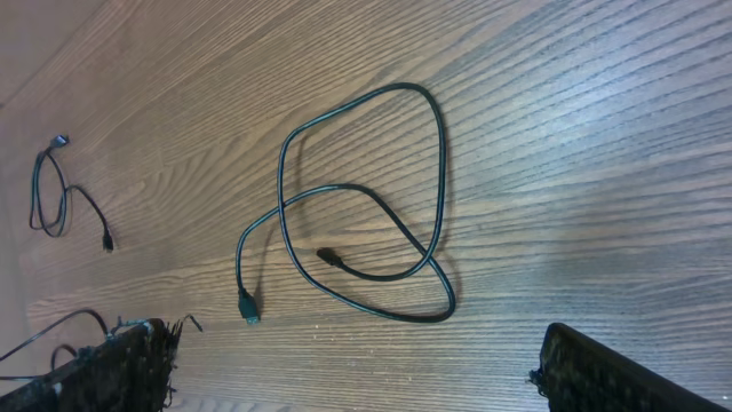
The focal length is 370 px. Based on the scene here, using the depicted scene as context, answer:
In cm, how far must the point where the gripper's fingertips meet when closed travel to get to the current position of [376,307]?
23.0

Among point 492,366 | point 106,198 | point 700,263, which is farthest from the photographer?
point 106,198

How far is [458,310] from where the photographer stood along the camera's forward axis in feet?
0.929

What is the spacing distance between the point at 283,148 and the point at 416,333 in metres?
0.200

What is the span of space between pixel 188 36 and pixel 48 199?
436 mm

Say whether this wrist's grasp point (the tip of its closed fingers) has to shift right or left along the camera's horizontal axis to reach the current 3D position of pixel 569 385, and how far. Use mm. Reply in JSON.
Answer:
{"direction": "right", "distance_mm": 47}

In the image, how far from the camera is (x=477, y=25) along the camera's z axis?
263 millimetres

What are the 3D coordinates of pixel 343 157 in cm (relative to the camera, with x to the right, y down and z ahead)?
(-1.7, -4.1, 32.5)

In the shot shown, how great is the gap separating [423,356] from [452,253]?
89 millimetres

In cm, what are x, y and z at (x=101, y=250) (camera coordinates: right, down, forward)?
(-39.0, 6.9, 54.8)

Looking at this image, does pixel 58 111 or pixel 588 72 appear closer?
pixel 588 72

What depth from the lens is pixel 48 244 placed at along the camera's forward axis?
25.13 inches

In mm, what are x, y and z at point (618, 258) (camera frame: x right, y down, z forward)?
(159, 34, 229)

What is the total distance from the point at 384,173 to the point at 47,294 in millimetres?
701

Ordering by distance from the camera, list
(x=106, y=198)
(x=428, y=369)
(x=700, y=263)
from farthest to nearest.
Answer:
(x=106, y=198), (x=428, y=369), (x=700, y=263)

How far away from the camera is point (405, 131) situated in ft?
0.967

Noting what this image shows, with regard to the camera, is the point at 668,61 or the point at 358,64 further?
the point at 358,64

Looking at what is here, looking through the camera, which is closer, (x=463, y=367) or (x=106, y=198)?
(x=463, y=367)

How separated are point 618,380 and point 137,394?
0.322ft

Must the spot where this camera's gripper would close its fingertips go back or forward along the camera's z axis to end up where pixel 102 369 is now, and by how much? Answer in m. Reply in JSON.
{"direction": "back", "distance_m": 0.026}

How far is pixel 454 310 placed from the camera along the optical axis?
284mm

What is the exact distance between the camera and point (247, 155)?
38.4 cm

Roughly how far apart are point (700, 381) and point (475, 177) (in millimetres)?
176

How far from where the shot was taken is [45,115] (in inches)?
24.20

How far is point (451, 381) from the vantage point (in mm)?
289

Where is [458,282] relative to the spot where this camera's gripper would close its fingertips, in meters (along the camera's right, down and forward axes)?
(0.073, 0.024, 0.187)

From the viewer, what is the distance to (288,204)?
355 millimetres
